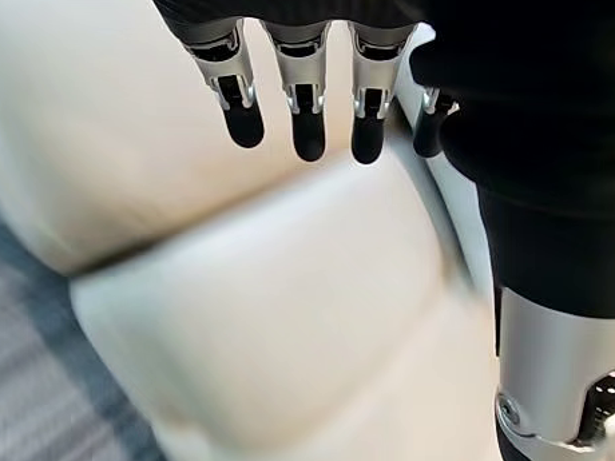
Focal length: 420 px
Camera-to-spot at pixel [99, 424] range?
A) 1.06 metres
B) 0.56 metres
B) 0.56 metres
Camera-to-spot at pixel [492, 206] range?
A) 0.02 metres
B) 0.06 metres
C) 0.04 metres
B) 0.06 metres
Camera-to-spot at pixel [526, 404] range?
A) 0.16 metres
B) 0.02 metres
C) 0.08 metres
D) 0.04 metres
C) 0.08 metres
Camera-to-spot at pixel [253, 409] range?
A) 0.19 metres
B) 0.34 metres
B) 0.34 metres
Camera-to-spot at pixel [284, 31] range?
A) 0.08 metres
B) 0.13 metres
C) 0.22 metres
B) 0.13 metres
